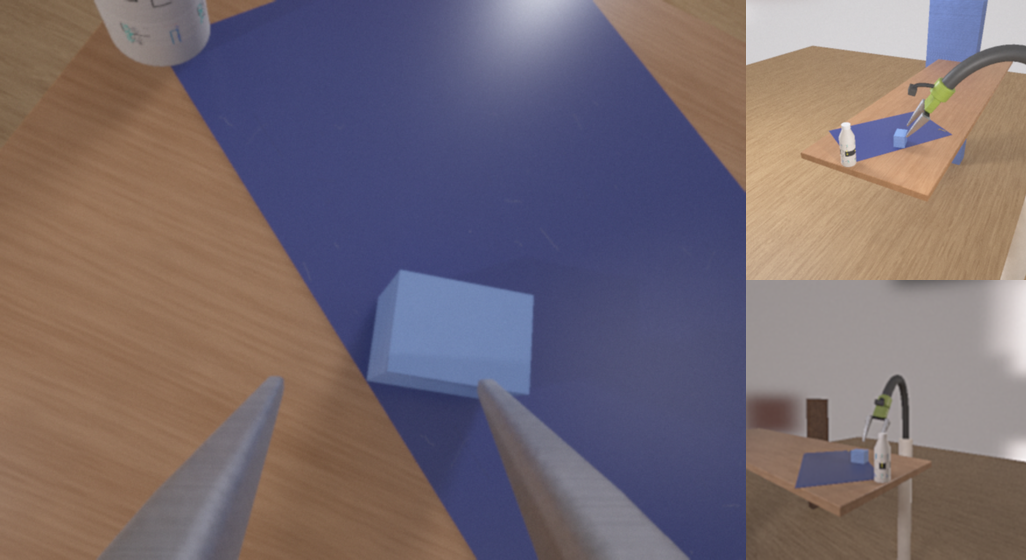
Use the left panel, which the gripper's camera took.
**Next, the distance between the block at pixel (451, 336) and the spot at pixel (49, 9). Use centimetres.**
157.7 centimetres.

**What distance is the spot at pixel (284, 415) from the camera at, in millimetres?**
230 millimetres.

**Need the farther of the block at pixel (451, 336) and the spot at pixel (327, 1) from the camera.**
The spot at pixel (327, 1).

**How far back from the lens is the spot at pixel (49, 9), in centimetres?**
127.9 centimetres.

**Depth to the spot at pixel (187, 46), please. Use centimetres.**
26.3 centimetres.

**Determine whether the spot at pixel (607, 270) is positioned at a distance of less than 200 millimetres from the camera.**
No.

